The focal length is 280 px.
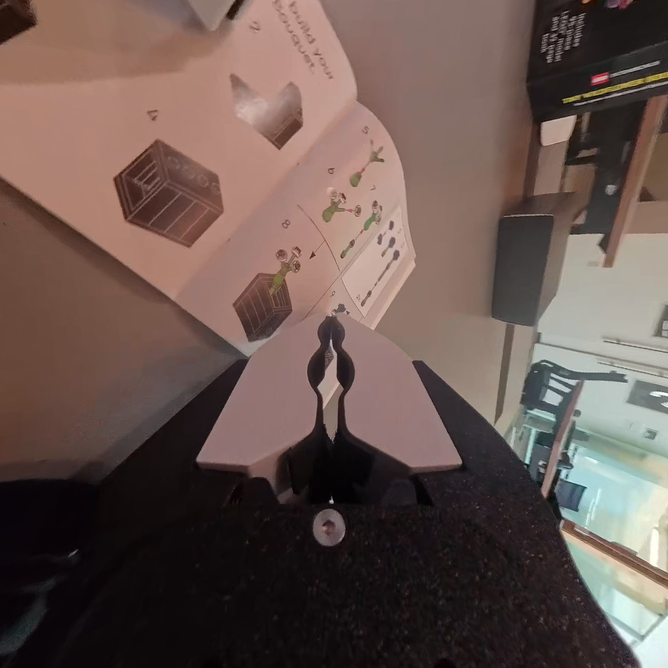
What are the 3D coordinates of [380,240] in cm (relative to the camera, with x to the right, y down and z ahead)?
(2.6, -5.3, 15.9)

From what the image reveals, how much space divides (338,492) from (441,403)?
0.108 m

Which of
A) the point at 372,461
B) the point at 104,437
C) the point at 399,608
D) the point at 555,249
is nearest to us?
the point at 399,608

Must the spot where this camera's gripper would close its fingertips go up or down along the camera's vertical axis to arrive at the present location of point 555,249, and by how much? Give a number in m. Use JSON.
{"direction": "up", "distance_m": 0.080}

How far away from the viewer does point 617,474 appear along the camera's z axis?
415.6 centimetres

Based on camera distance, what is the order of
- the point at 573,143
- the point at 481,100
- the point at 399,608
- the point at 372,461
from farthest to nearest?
the point at 573,143 → the point at 481,100 → the point at 372,461 → the point at 399,608

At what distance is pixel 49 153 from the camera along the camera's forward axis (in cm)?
6.9

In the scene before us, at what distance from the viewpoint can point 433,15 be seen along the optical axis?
0.153 m

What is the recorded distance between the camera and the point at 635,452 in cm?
418.4

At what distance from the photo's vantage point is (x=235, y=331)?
11.4cm

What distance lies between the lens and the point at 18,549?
0.225ft

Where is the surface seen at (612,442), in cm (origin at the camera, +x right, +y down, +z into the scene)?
(435.8, 170.1, 438.5)

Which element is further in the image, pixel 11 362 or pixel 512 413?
pixel 512 413

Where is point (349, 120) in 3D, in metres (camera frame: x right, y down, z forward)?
(0.007, -0.099, 0.130)

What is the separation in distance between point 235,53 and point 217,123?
23 millimetres

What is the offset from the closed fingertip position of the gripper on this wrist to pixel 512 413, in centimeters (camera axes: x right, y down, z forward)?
(39.5, 18.3, 47.4)

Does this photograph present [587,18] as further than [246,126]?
Yes

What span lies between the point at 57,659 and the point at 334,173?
15.2 centimetres

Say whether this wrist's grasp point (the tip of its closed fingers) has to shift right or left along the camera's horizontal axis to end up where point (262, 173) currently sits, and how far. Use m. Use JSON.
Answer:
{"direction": "left", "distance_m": 0.026}

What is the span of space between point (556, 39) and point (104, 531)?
41.0 centimetres

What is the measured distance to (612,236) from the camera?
120.3 centimetres

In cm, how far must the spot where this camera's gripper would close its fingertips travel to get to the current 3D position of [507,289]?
26.8

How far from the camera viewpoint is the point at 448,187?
0.676 ft

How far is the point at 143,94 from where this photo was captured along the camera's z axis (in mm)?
79

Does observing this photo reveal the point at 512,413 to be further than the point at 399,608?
Yes

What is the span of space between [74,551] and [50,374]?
49 mm

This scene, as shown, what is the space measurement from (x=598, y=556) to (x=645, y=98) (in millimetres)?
4923
